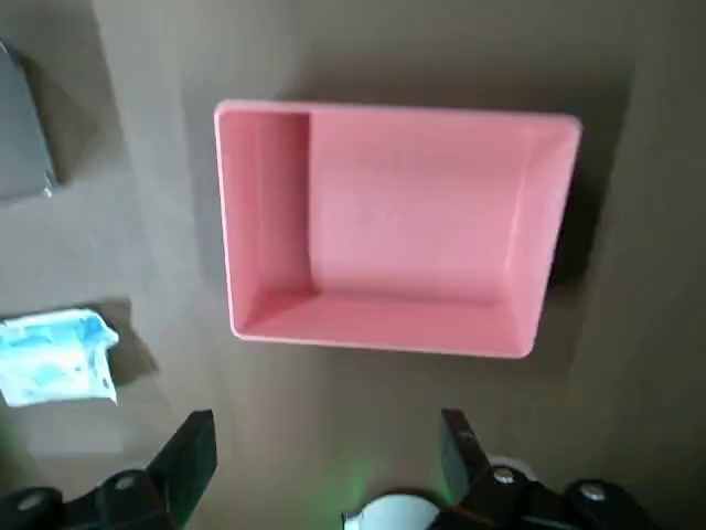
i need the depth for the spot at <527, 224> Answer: 46.9 centimetres
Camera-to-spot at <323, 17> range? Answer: 43.9 centimetres
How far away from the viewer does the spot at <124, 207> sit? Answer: 53.1 centimetres
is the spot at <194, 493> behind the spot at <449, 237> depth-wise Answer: no
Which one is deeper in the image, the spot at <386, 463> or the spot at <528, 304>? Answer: the spot at <386, 463>
